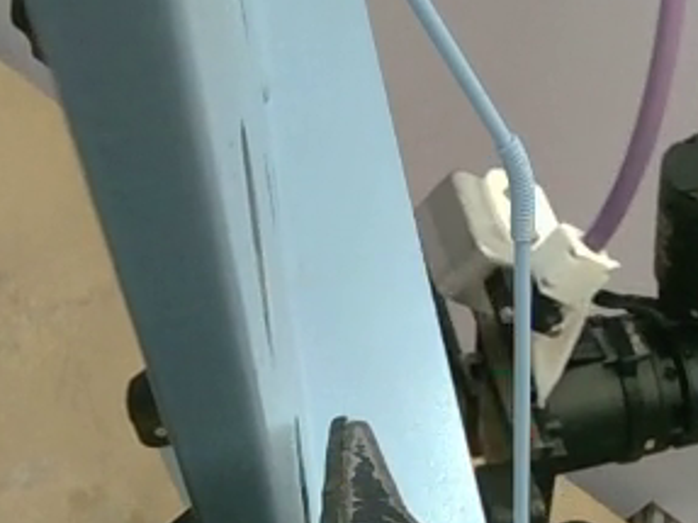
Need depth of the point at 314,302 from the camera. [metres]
0.261 m
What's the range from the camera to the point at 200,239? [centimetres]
6.2 cm
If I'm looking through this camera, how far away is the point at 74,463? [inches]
24.4 in
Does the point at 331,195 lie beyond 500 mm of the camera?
no
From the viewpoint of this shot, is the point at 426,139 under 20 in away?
no
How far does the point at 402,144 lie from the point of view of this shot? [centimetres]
76.9 cm
